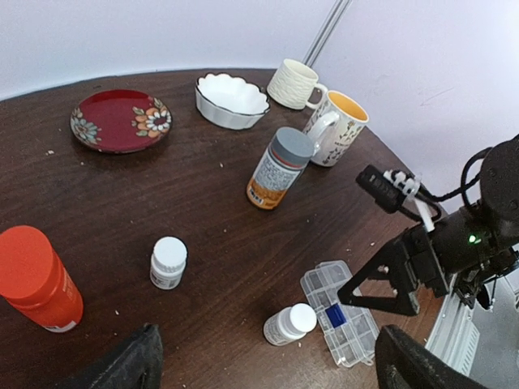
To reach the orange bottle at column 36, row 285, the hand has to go left.
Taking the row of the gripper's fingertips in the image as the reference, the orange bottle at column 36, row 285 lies above it.
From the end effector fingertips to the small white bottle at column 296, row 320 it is 14.8 cm.
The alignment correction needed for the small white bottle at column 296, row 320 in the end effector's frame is 2.4 cm to the right and 10.4 cm down.
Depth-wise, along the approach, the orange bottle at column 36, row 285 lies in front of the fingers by 2.3 cm.
